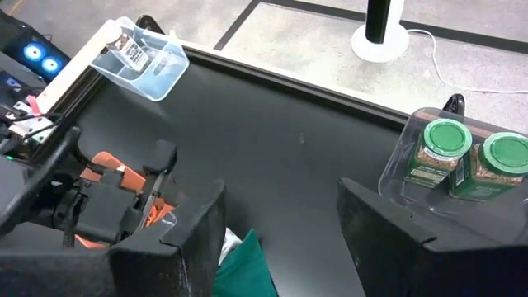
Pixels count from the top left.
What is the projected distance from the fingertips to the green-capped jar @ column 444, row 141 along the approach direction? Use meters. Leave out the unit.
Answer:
0.168
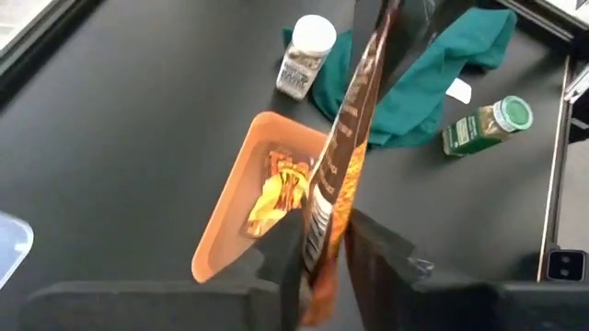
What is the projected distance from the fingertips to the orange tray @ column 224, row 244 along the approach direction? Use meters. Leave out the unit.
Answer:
0.182
